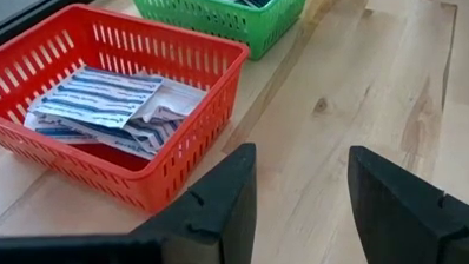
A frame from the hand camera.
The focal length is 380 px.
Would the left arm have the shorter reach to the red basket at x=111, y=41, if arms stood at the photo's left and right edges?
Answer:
Yes
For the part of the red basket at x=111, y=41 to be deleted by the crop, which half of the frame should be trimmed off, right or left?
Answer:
Left
